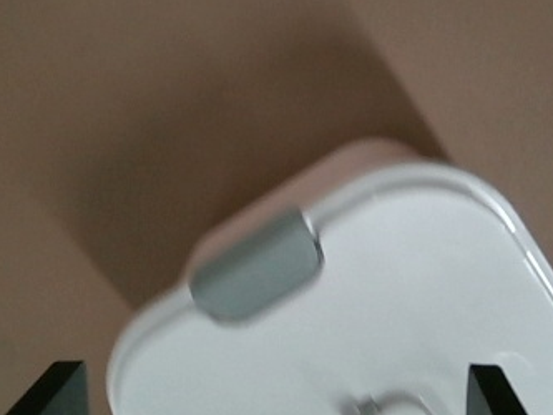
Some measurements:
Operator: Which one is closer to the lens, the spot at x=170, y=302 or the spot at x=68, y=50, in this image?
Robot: the spot at x=170, y=302
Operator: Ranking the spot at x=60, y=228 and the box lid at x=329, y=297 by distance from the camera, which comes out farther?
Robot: the spot at x=60, y=228
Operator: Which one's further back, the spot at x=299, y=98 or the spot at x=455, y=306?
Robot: the spot at x=299, y=98
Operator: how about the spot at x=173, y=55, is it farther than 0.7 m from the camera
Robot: no
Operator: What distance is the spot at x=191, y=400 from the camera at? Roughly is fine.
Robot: 0.34 m
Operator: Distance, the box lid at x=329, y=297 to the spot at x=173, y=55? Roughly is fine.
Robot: 0.20 m
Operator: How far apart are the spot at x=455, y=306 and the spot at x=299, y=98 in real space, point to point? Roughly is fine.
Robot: 0.19 m
